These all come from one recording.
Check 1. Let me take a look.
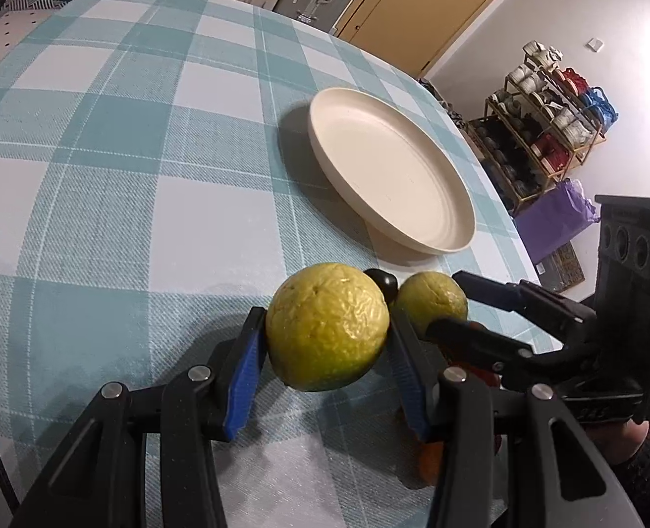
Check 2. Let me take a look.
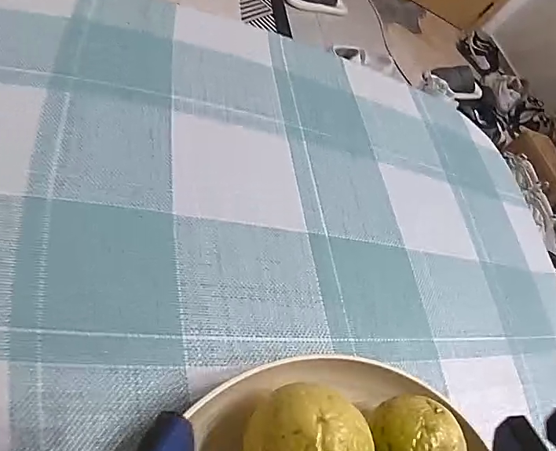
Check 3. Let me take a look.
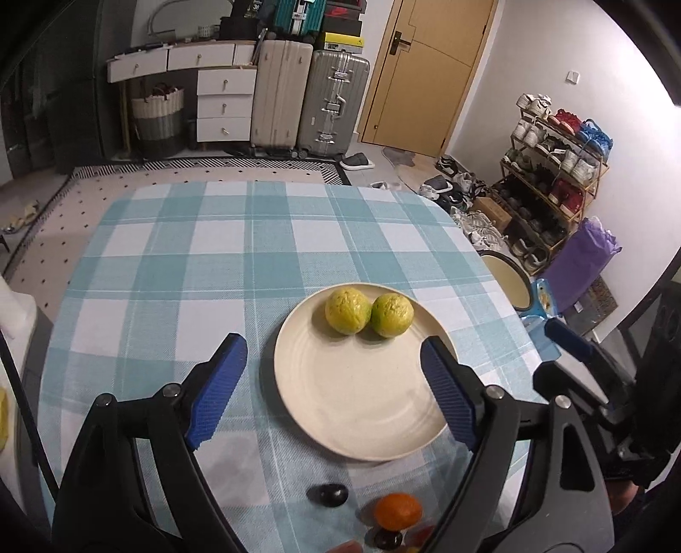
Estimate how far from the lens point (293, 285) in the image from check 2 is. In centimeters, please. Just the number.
23.8
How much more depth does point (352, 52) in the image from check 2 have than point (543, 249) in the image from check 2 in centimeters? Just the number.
101.3
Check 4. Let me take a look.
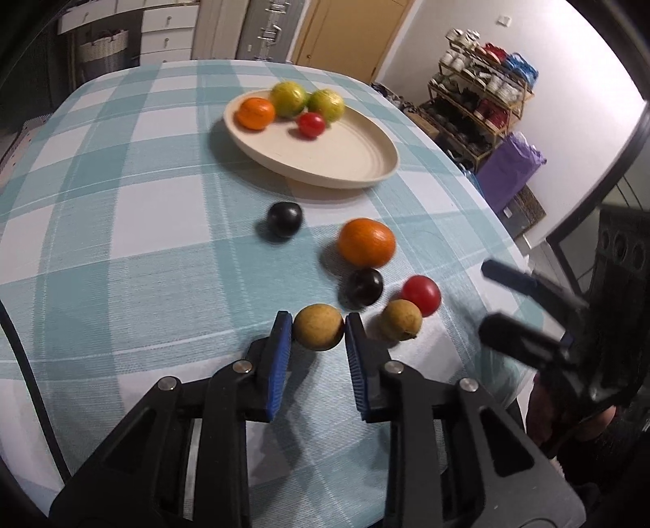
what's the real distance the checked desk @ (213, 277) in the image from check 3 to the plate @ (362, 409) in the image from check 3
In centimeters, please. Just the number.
22.7
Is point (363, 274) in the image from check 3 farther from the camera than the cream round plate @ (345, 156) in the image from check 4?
Yes.
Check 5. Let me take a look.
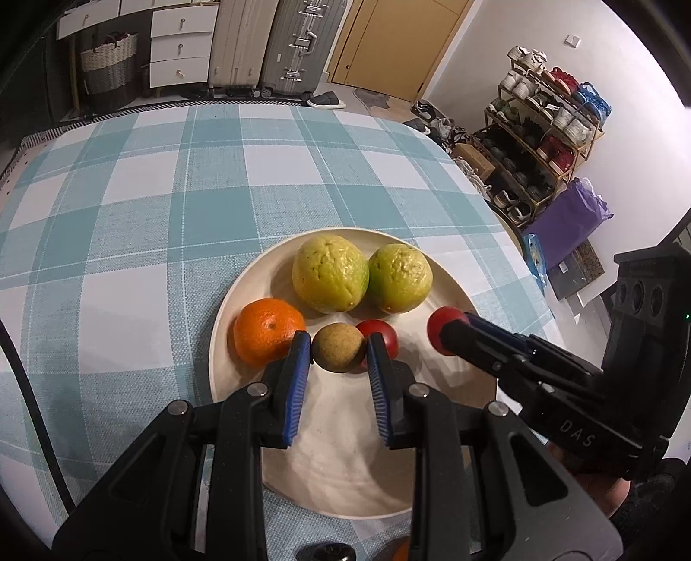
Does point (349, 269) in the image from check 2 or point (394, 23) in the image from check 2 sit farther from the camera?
point (394, 23) in the image from check 2
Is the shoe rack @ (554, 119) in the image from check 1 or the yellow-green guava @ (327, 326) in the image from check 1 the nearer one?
yellow-green guava
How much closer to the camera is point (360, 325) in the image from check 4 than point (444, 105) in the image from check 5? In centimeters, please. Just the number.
178.7
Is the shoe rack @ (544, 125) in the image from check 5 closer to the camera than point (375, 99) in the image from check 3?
Yes.
